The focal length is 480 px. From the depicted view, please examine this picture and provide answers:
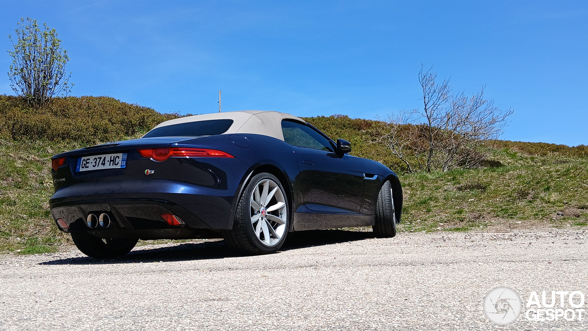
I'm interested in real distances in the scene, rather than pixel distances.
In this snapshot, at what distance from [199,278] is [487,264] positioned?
194cm

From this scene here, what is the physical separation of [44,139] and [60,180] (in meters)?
10.3

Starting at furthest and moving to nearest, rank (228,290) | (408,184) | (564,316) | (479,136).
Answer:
(479,136)
(408,184)
(228,290)
(564,316)

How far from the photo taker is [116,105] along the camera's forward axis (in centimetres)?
1855

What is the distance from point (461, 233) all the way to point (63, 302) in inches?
206

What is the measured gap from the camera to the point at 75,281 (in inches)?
125

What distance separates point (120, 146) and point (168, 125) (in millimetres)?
1124

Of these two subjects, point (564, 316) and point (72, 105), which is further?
point (72, 105)

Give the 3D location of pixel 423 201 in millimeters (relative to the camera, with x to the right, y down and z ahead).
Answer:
(2623, 737, 9797)

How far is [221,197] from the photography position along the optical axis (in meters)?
3.80

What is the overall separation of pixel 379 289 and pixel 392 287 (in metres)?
0.08

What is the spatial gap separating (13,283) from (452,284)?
2794mm

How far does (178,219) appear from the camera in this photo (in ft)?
12.3

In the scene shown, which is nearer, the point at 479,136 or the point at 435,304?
the point at 435,304

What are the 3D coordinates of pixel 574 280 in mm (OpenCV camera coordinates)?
(1549, 632, 2662)

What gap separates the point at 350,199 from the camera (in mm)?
5418

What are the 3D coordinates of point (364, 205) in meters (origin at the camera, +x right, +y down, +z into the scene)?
(0.83, 0.47, 5.70)

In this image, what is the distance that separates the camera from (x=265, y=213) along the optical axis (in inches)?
168

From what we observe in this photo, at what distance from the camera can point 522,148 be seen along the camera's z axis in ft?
87.0

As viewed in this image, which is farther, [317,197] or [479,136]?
[479,136]

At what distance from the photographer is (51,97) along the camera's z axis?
1661 centimetres

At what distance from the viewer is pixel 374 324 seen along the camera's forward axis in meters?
1.90

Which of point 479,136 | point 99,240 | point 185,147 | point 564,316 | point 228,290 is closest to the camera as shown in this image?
point 564,316
